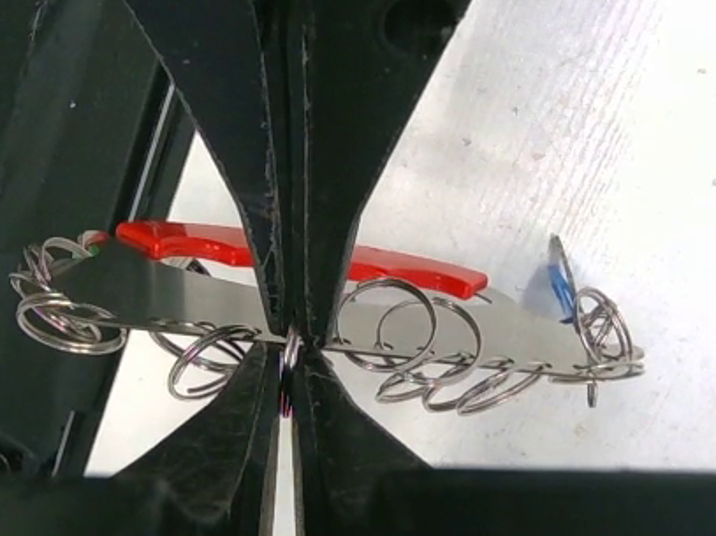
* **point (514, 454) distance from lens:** 11.3in
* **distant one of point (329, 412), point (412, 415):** point (412, 415)
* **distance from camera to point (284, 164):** 3.9in
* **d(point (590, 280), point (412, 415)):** 3.5in
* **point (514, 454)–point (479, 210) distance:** 4.0in
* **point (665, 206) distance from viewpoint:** 10.3in
